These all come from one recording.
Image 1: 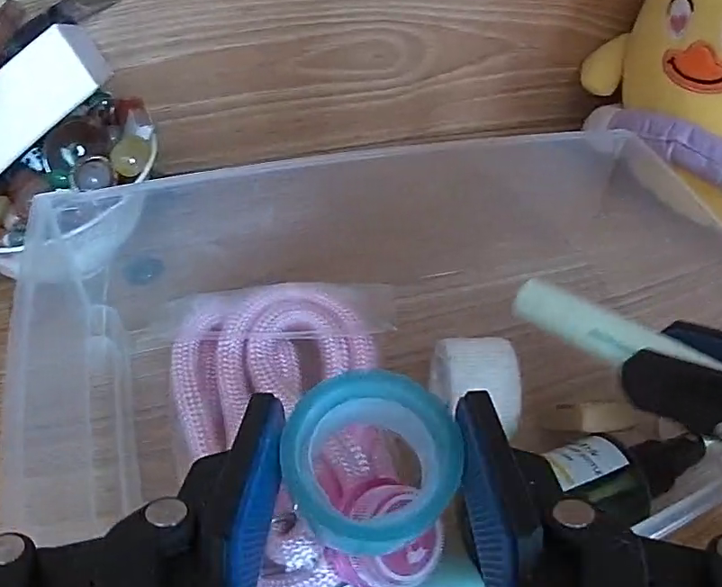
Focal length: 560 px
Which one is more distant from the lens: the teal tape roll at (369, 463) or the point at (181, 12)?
the point at (181, 12)
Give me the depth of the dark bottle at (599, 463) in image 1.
15.3 cm
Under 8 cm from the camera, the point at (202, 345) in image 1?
no
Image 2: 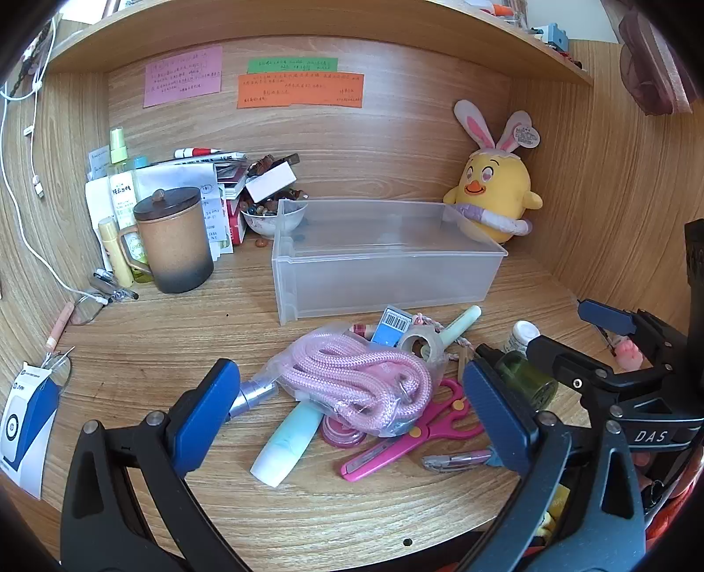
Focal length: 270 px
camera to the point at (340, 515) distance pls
12.6 cm
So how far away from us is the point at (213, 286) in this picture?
31.1 cm
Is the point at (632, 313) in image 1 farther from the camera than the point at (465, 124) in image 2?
no
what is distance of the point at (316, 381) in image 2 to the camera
17.7 cm
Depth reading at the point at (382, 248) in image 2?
41.4 cm
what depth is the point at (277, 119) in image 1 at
30.8 cm
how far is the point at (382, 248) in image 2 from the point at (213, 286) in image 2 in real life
25.2 cm
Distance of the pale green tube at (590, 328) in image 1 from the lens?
16.2 cm
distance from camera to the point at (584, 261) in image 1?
27.6 cm
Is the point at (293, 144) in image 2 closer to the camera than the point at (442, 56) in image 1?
no
